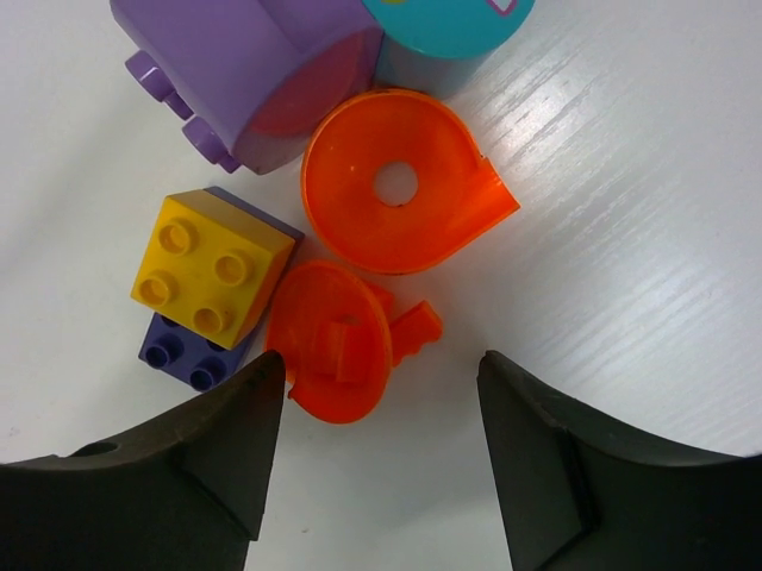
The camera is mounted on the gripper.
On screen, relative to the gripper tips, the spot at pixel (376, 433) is lower.
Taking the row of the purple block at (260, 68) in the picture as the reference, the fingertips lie below it.
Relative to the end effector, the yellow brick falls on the left.
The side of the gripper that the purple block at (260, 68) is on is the left.
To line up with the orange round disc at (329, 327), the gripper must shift left.
